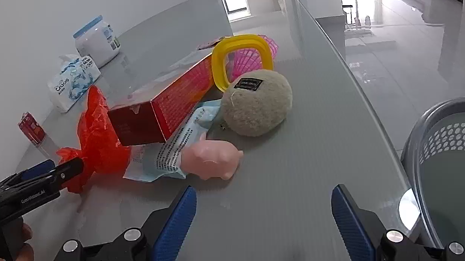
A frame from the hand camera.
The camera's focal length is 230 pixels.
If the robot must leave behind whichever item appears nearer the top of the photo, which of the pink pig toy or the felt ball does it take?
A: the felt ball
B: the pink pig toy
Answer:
B
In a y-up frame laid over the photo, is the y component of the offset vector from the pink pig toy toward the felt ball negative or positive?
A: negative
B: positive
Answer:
B
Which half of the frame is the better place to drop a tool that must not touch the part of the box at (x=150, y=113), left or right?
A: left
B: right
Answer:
B
